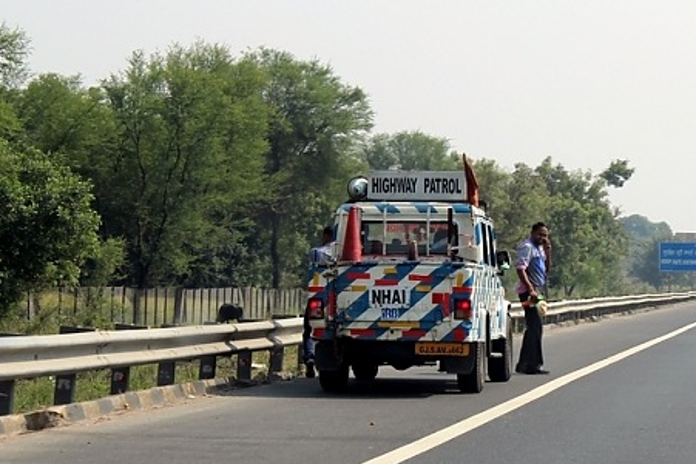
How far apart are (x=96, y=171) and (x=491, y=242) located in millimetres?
53695

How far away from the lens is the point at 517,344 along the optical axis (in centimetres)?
3098

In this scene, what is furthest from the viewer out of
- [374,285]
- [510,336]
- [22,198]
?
[22,198]

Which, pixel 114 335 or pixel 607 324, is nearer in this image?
pixel 114 335

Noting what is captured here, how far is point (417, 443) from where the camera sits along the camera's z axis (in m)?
11.7

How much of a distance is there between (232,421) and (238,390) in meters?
3.60

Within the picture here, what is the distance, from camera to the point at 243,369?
17690mm

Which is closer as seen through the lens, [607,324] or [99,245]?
[607,324]

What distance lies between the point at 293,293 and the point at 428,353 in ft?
182

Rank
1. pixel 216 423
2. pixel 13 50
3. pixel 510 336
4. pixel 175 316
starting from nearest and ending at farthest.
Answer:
1. pixel 216 423
2. pixel 510 336
3. pixel 13 50
4. pixel 175 316

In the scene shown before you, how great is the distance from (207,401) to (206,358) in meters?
1.16

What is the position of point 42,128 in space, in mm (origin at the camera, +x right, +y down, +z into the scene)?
(-13744, -4659, 68050)

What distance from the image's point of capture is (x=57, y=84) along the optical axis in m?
69.0

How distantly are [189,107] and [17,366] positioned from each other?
58.2 meters

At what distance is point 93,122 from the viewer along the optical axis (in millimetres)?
68492

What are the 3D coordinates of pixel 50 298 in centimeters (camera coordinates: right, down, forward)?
(-1068, 238, 5424)

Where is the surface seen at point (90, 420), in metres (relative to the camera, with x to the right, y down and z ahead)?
(-2.28, 1.67, 13.39)

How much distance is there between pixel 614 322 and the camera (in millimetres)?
46701

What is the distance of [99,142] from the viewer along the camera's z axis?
226 feet

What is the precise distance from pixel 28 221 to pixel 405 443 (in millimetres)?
41379

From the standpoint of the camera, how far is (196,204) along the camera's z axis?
70751 millimetres

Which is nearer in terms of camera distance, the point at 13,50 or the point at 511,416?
the point at 511,416

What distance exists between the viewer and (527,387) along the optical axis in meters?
17.8
